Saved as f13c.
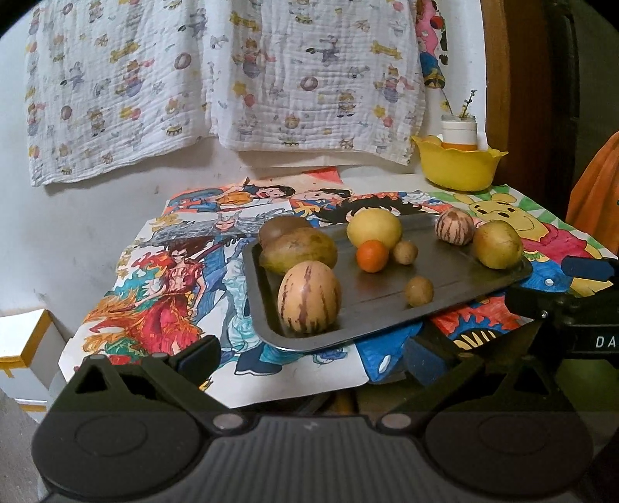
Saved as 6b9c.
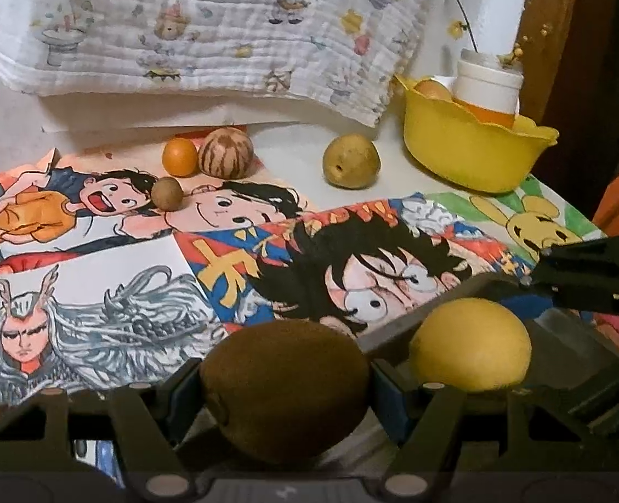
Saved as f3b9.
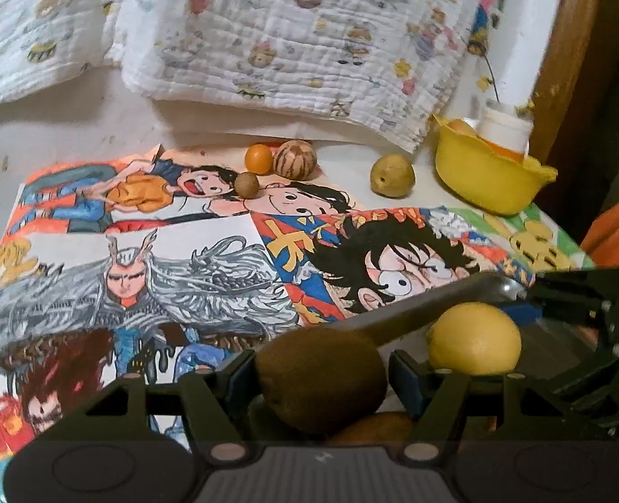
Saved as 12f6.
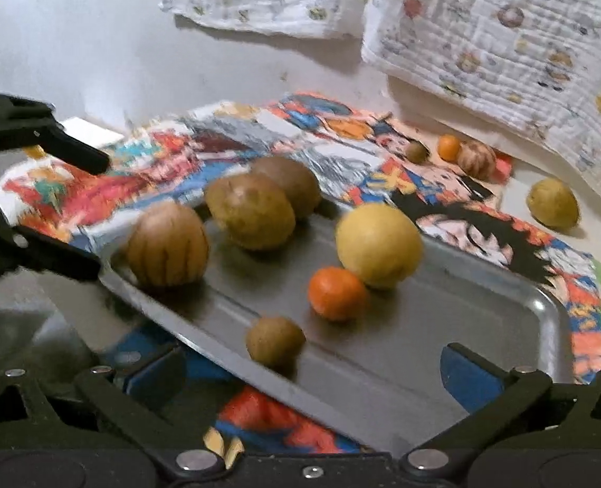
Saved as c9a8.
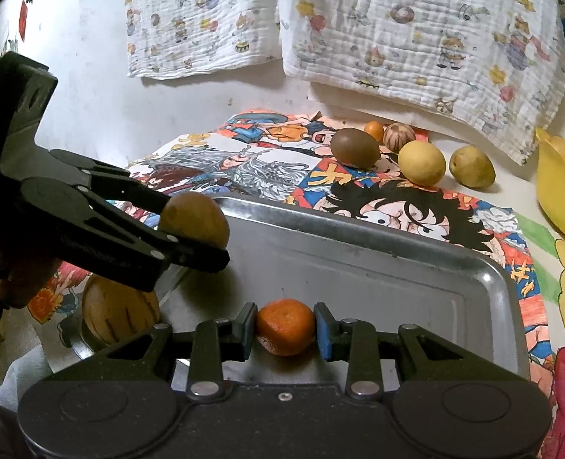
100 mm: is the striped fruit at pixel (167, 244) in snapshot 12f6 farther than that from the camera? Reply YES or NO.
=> YES
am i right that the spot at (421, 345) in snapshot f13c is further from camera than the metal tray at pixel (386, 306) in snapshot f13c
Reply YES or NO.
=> NO
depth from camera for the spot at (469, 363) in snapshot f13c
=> About 82 mm from the camera.
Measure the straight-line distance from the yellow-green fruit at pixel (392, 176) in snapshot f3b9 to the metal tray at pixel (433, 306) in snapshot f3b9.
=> roughly 192 mm
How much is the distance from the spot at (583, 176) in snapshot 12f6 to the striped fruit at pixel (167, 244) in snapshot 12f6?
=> Roughly 499 mm.
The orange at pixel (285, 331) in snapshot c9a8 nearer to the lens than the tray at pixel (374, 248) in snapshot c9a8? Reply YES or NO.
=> YES
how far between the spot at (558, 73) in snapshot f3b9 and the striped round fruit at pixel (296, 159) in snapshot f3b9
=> About 505 mm.
